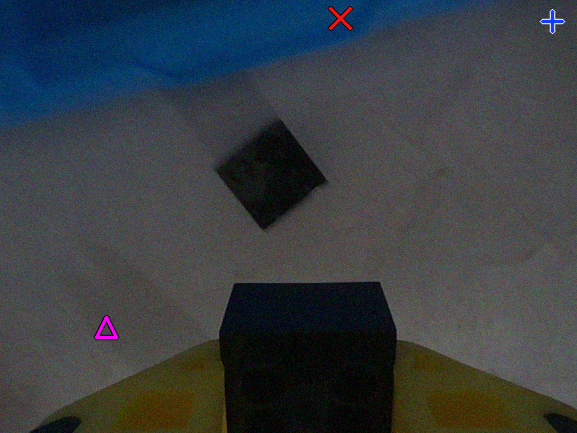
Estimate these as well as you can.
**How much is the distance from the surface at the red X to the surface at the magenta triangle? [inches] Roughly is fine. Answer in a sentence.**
The 3D distance between the surface at the red X and the surface at the magenta triangle comes to 6 in.

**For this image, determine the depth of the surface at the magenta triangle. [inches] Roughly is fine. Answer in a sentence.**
Relative to the camera, the surface at the magenta triangle sits at a depth of 8 in.

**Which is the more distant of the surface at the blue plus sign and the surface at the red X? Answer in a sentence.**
Seen from the camera, of the surface at the blue plus sign and the surface at the red X the further one is the surface at the blue plus sign.

